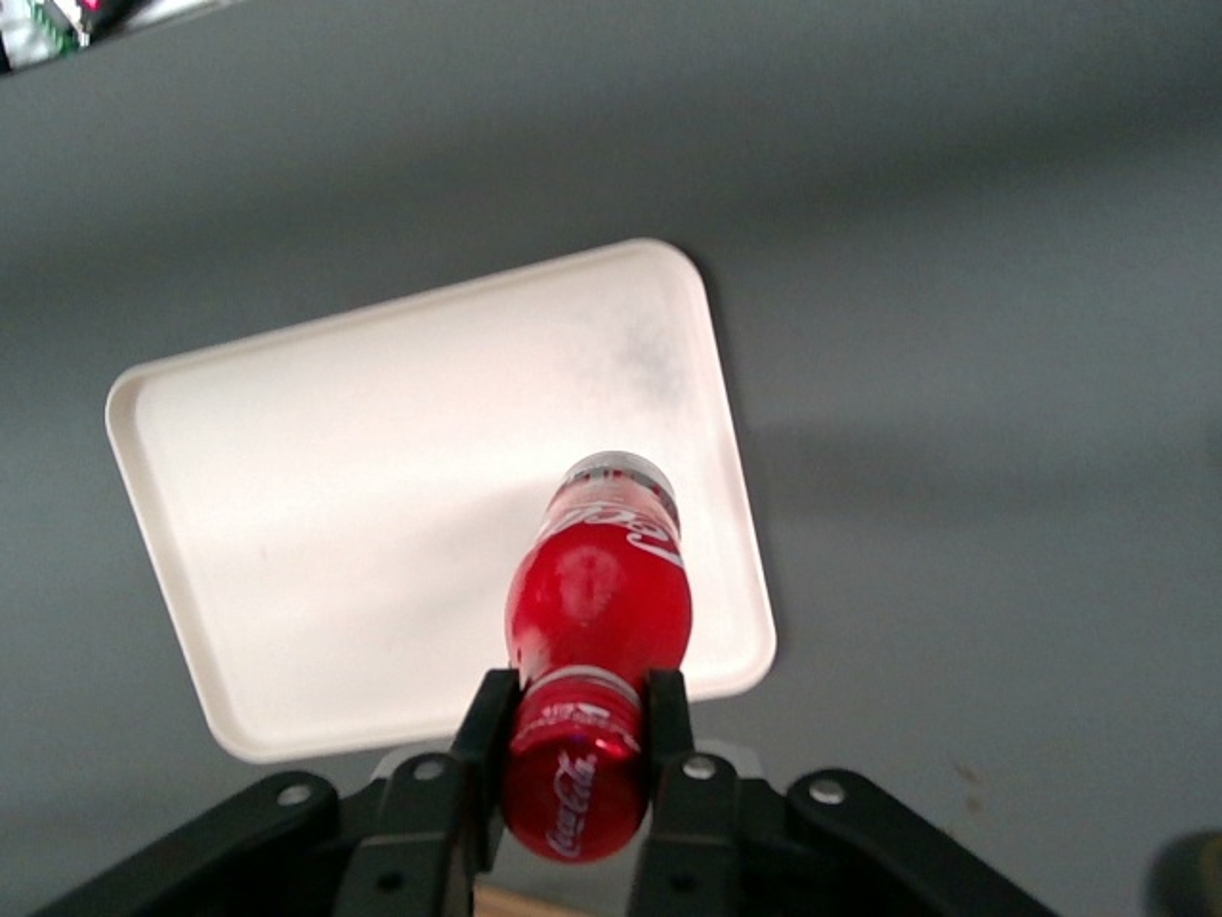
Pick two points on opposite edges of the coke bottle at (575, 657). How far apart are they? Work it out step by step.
Real span ≈ 4.1 cm
Edge pixels: (509, 656), (681, 660)
Span in the image = √((681 − 509)² + (660 − 656)²) = 172 px
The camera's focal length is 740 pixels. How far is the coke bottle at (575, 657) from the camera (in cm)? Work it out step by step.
Distance = focal length × real span ÷ span in the image = 740 × 4.1 ÷ 172 = 17.6 cm
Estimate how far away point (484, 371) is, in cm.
42.5
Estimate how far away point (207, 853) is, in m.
0.091
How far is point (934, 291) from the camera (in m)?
0.390
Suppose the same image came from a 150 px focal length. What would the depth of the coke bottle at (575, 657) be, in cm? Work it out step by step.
Distance = focal length × real span ÷ span in the image = 150 × 4.1 ÷ 172 = 3.6 cm
